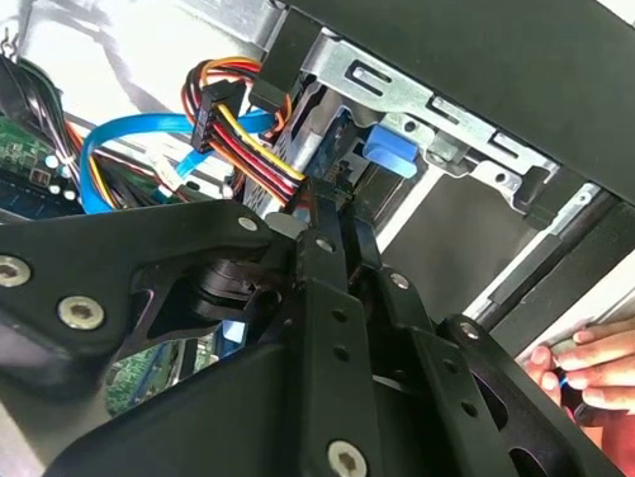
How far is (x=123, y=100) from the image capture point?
0.301m

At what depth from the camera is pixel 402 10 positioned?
0.395ft

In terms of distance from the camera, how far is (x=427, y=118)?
141 mm

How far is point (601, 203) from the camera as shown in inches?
6.25

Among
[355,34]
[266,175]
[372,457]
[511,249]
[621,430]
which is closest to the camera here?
[372,457]

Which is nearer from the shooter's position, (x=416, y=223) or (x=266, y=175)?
(x=266, y=175)

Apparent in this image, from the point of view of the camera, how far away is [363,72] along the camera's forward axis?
0.433ft

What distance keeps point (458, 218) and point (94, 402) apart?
0.666 feet

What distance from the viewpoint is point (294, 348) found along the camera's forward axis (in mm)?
85

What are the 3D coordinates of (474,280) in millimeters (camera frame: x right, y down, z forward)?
(60, 16, 194)

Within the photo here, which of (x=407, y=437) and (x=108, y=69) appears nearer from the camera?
(x=407, y=437)

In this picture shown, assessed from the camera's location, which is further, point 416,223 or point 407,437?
point 416,223

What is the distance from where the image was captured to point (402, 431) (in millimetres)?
86

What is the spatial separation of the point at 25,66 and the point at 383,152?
0.179m

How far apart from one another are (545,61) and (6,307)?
130 mm

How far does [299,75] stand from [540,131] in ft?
0.223

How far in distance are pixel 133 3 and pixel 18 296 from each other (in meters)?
0.254

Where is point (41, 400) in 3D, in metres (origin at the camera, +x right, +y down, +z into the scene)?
(-0.038, 0.022, 0.067)

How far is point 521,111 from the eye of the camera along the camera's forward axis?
0.137m

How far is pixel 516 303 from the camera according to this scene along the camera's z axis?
176 millimetres

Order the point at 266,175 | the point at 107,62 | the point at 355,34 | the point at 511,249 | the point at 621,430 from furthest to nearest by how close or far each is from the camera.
the point at 621,430, the point at 107,62, the point at 511,249, the point at 266,175, the point at 355,34

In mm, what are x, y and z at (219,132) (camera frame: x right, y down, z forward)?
(-31, -33, 157)
